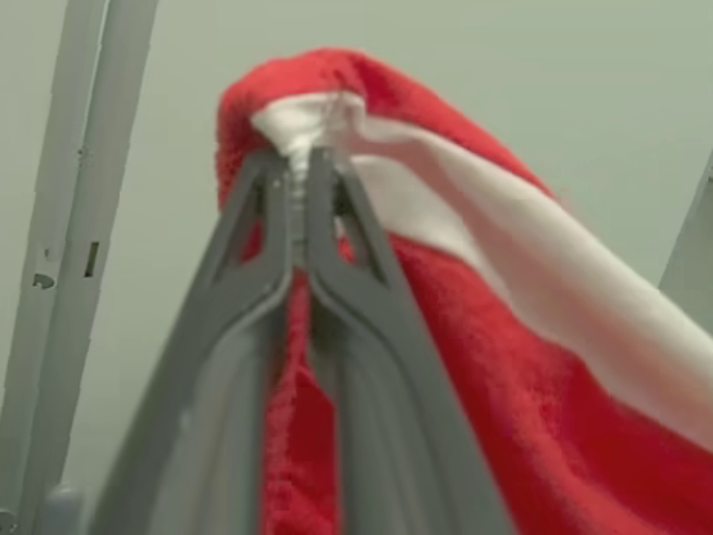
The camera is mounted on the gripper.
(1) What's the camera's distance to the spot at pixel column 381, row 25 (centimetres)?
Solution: 71.3 centimetres
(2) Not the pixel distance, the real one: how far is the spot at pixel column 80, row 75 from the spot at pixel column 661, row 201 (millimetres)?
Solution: 903 millimetres
